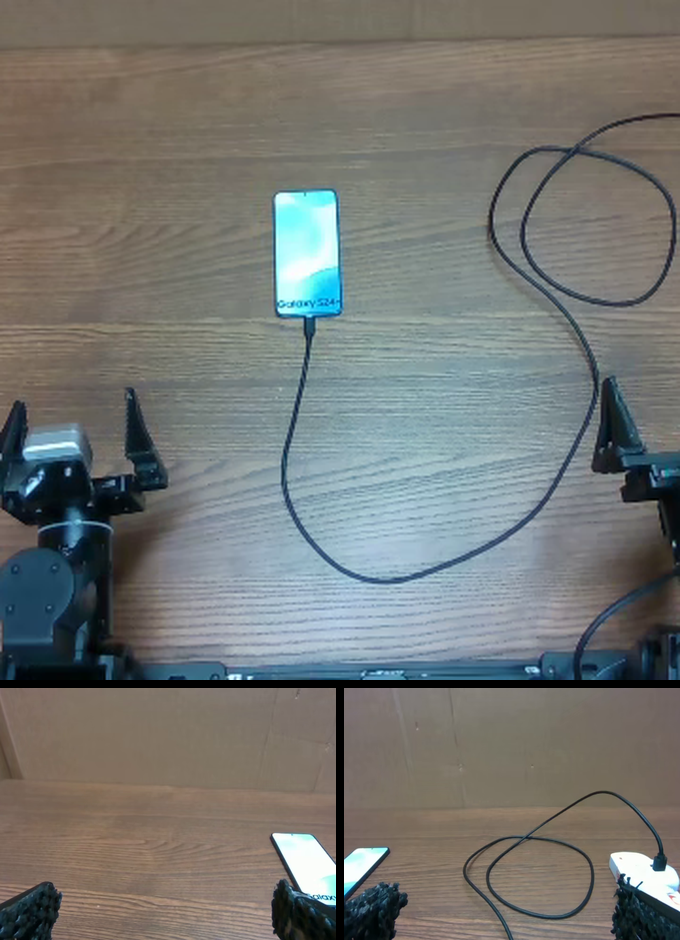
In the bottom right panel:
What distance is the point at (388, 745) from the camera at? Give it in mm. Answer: 603 millimetres
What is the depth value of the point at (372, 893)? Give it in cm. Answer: 7.6 centimetres
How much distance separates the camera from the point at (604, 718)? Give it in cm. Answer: 53.6 centimetres
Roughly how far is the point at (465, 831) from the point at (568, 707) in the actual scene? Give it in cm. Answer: 37.9 centimetres
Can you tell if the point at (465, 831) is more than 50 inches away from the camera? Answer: No
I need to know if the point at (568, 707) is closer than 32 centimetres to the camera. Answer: No
